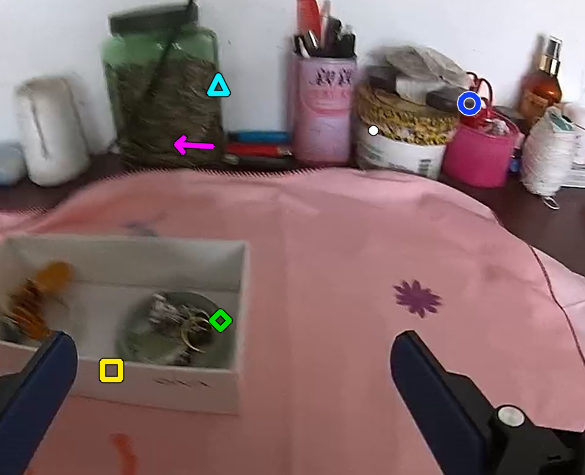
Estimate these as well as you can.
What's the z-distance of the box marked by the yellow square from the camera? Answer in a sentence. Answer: The camera depth at the box marked by the yellow square is 17 centimetres.
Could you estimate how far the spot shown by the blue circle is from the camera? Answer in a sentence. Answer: The spot shown by the blue circle has a depth from the camera of 32 centimetres.
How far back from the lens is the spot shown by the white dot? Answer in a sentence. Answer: In this image, the depth of the spot shown by the white dot is roughly 35 centimetres.
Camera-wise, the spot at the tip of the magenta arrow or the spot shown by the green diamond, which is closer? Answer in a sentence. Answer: The nearer to the camera, of the spot at the tip of the magenta arrow and the spot shown by the green diamond, is the spot shown by the green diamond.
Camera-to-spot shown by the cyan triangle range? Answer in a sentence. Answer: In this image, the depth of the spot shown by the cyan triangle is roughly 33 centimetres.
